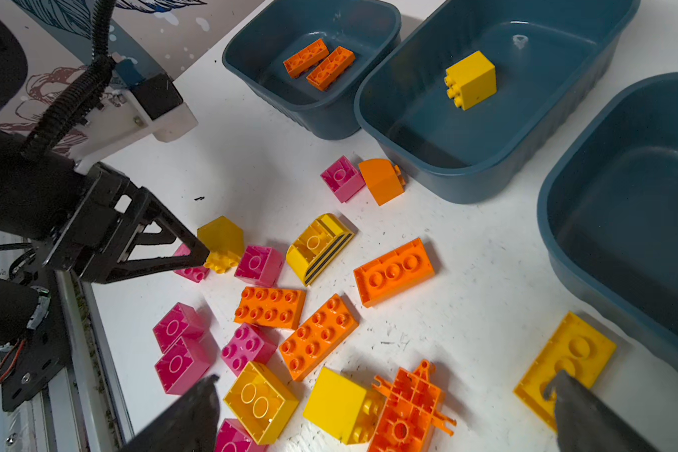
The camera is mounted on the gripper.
Q1. Should the yellow brick at pixel (344, 407) go down or up in the frame in order to reach the magenta brick at pixel (260, 265)?
Options: down | up
A1. up

Q2. Is the yellow brick at pixel (344, 407) farther from the camera than the pink lego at pixel (344, 179)? Answer farther if so, closer if not.
Options: farther | closer
A2. closer

Q3. vertically in the picture, does the pink lego at pixel (344, 179) go down or up to reach the magenta brick at pixel (260, 265)?
Options: up | down
A3. down

